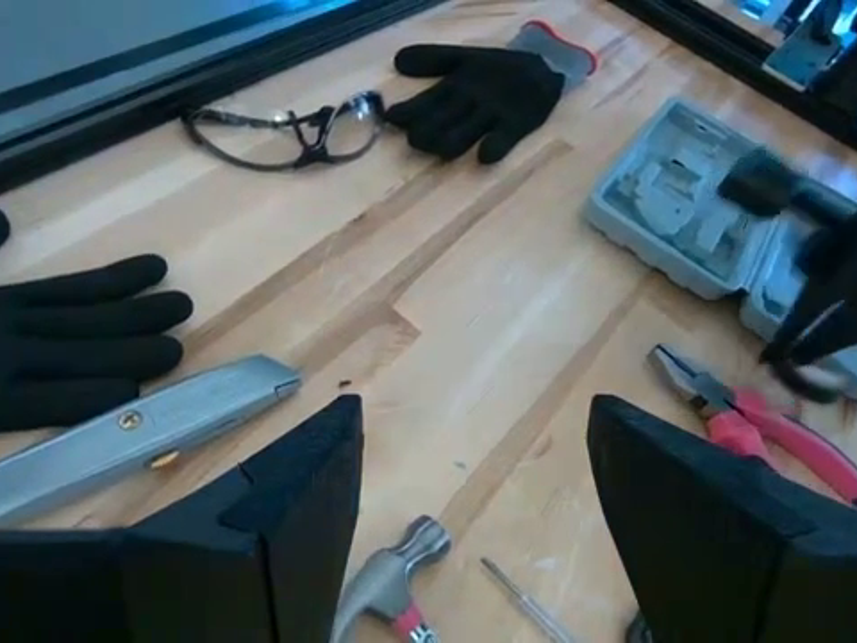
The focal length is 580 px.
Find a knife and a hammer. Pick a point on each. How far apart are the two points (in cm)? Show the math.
Knife: pixel (133, 440), depth ~ 25.2 cm
Hammer: pixel (375, 595), depth ~ 23.9 cm
Difference across the image ~ 12.4 cm
Depth difference = 25.2 - 23.9 = 1.3 cm
Distance = sqrt(difference across the image**2 + depth difference**2) = sqrt(12.4**2 + 1.3**2) = 12.5 cm
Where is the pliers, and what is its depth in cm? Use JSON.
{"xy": [736, 411], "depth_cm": 34.5}
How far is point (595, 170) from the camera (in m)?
0.468
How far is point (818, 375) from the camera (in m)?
0.378
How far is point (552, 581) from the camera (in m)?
0.275
